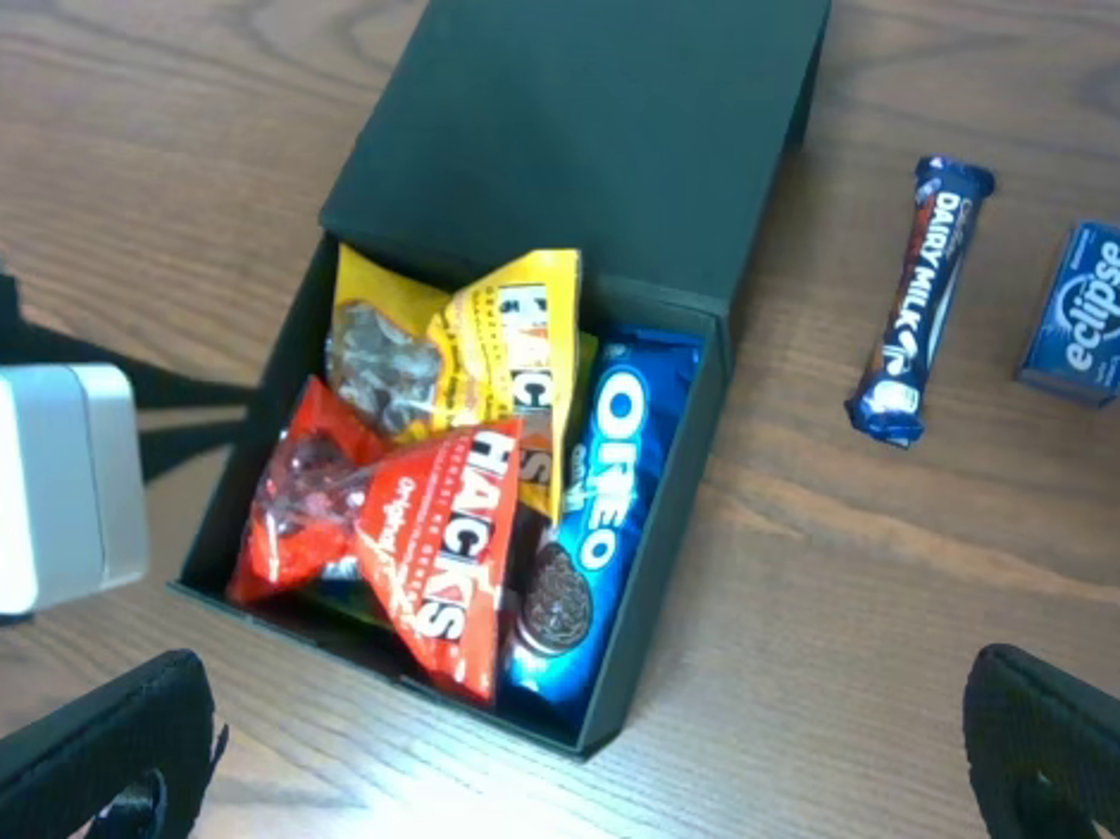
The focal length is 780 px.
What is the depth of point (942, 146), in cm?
39.7
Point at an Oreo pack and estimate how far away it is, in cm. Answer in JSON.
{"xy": [644, 365], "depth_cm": 33.8}
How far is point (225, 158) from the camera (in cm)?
50.0
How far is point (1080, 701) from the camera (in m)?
0.075
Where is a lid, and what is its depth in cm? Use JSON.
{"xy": [580, 120], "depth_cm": 35.4}
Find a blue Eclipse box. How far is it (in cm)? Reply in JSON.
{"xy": [1078, 356], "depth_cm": 33.4}
